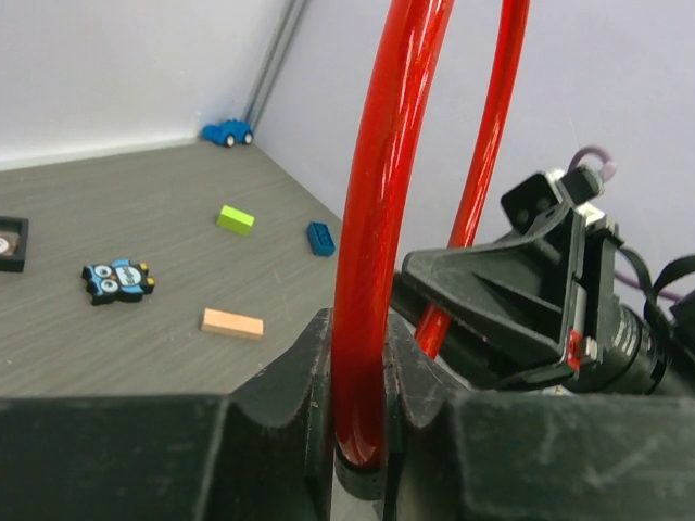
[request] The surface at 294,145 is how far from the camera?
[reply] 37.5 inches
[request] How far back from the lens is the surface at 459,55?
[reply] 28.8 inches
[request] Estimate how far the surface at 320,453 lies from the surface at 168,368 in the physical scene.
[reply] 19.1 inches
